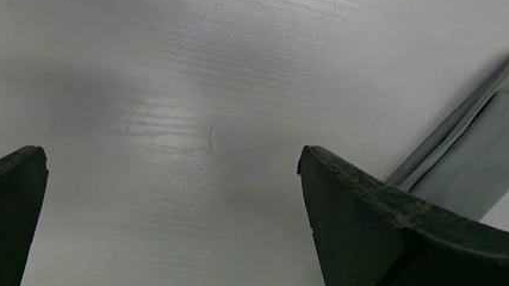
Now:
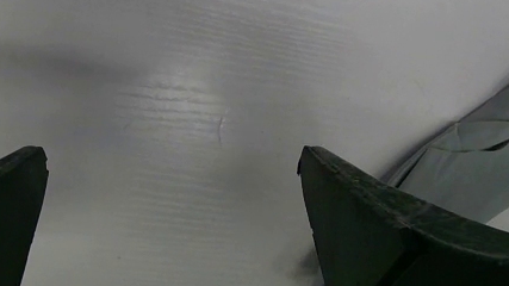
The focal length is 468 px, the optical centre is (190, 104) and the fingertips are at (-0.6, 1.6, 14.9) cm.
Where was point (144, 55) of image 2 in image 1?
[141, 66]
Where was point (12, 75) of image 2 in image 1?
[14, 89]
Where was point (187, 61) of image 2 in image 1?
[181, 71]
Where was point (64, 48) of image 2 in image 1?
[66, 61]
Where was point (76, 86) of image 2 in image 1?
[76, 95]
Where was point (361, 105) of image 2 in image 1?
[341, 114]
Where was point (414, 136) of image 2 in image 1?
[390, 146]
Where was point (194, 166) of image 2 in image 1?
[189, 169]
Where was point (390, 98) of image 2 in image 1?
[367, 109]
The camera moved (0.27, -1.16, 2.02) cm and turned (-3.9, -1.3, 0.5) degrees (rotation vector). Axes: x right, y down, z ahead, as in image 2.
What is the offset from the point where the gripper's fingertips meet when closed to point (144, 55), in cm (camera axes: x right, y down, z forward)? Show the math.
Same point in image 1: (141, 66)
Lens distortion: small
Corrected for the turn = (141, 66) rotated by (3.9, 1.3, -0.5) degrees = (151, 34)
Parallax in y = 34 − 55 = -21 px
Pixels from centre = 34 − 104 = -70 px
Depth = (focal length × move down − pixels from centre × move ahead) / parallax = (468 × (-1.16) − (-70) × 2.02) / (-21) = (-542.88 − (-141.4)) / (-21) = -401.48 / (-21) = 19.1 cm
Right of the camera = (x − centre x) × depth / focal length = (144 − 190) × 19.1 / 468 = -1.9 cm
Down from the camera = (y − centre y) × depth / focal length = (55 − 104) × 19.1 / 468 = -2.0 cm
From the fingertips = (right, down, depth) − fingertips = (-1.9, -2.0, 19.1) − (-0.6, 1.6, 14.9) = (-1.3, -3.6, 4.2) cm
Between the fingers? no
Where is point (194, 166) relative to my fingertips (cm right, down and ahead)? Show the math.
Same point in image 1: (189, 169)
Lens distortion: small
Corrected for the turn = (189, 169) rotated by (3.9, 1.3, -0.5) degrees = (200, 137)
Parallax in y = 137 − 166 = -29 px
Pixels from centre = 137 − 104 = 33 px
Depth = (focal length × move down − pixels from centre × move ahead) / parallax = (468 × (-1.16) − 33 × 2.02) / (-29) = (-542.88 − 66.66) / (-29) = -609.54 / (-29) = 21.0 cm
Right of the camera = (x − centre x) × depth / focal length = (194 − 190) × 21.0 / 468 = 0.2 cm
Down from the camera = (y − centre y) × depth / focal length = (166 − 104) × 21.0 / 468 = 2.8 cm
From the fingertips = (right, down, depth) − fingertips = (0.2, 2.8, 21.0) − (-0.6, 1.6, 14.9) = (0.8, 1.2, 6.1) cm
Between the fingers? no
